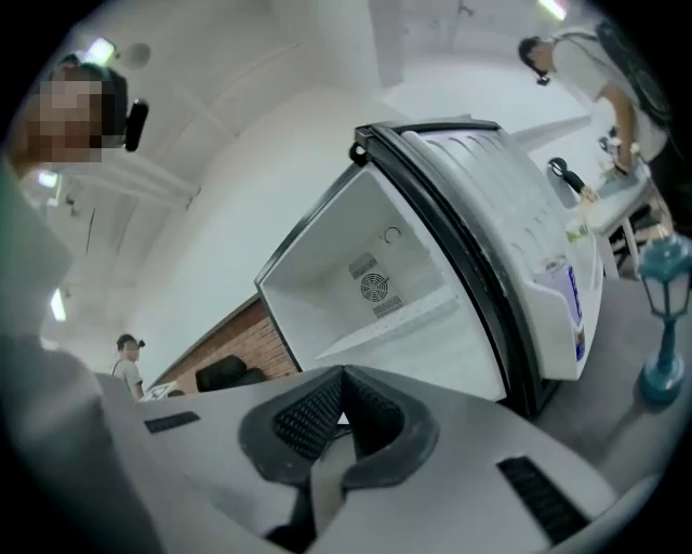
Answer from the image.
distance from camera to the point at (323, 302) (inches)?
21.1 in from the camera.
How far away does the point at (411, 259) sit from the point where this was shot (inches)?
Somewhere near 16.0 in.
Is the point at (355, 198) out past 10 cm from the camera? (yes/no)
Yes
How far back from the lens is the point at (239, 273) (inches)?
The depth is 38.4 in.
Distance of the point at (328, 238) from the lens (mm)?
The camera is 353 mm from the point at (328, 238).
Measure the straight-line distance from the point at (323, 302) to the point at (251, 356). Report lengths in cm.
roughly 95.0 cm
